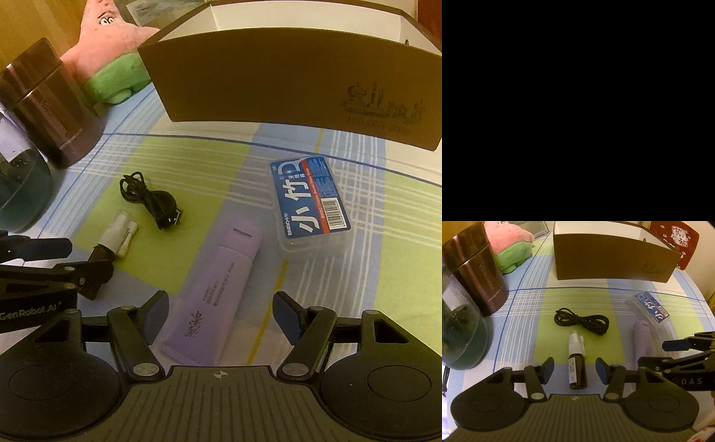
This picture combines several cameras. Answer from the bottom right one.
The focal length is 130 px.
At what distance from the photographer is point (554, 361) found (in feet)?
0.625

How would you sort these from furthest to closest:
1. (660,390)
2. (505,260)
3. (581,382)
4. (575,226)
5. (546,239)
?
1. (546,239)
2. (575,226)
3. (505,260)
4. (581,382)
5. (660,390)

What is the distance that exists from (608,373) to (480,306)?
0.854 feet

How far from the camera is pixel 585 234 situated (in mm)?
188

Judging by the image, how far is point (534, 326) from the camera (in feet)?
0.730

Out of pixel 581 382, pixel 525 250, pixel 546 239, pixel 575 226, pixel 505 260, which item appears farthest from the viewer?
pixel 546 239

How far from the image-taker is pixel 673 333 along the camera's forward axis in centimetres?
21.8

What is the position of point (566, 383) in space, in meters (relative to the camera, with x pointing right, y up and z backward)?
(-0.012, -0.080, -0.172)

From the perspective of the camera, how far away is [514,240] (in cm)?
23.9

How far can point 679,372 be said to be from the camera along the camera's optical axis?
8.0 centimetres

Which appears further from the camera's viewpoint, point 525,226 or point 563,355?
point 525,226

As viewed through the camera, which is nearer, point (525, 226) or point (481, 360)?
point (481, 360)

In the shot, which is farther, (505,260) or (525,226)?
(525,226)

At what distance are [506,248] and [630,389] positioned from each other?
1.301 feet

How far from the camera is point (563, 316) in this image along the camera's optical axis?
0.223 meters

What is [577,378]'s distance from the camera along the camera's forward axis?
14.2 cm

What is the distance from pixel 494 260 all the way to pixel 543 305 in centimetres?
14.5

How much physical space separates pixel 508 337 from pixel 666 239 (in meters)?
0.620

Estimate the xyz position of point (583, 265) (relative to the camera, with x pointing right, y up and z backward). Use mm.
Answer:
(19, 141, -258)

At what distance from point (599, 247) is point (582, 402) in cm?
26.2

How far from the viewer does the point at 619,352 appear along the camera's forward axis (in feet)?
0.653

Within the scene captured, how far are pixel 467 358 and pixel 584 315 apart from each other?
219 millimetres

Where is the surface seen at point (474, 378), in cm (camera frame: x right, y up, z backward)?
(-18.1, -8.8, -16.3)
